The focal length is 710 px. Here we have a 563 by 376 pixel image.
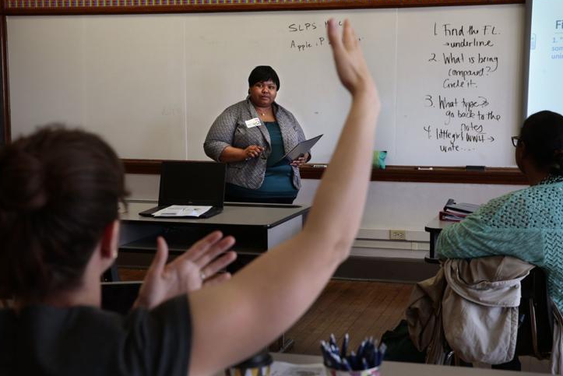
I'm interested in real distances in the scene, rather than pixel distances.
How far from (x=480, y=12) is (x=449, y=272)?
2932 mm

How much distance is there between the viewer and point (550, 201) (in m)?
2.43

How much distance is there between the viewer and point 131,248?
3.75 metres

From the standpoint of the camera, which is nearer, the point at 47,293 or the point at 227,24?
the point at 47,293

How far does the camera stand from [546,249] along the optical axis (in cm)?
242

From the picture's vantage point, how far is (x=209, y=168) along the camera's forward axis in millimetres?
3765

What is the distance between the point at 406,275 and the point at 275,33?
208cm

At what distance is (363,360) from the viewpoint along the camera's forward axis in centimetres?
111

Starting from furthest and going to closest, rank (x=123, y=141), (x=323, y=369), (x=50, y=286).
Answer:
(x=123, y=141), (x=323, y=369), (x=50, y=286)

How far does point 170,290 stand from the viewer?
1.15 metres

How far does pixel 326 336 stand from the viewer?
13.4ft

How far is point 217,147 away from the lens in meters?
4.65

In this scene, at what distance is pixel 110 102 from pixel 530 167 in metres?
3.97

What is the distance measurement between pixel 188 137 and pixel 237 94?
522 mm

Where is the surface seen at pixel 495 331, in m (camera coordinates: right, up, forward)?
(0.74, -0.49, 2.43)

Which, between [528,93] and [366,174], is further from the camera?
[528,93]

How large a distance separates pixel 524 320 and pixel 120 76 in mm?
4046

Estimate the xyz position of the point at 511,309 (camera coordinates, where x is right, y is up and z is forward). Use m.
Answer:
(0.79, -0.42, 2.43)

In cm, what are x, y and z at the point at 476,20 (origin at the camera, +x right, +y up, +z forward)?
(136, 117, 494)

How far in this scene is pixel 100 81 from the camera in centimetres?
575

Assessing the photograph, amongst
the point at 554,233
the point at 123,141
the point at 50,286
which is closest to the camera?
the point at 50,286

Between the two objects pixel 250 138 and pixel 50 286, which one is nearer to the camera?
pixel 50 286

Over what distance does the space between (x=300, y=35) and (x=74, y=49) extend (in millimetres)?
1893
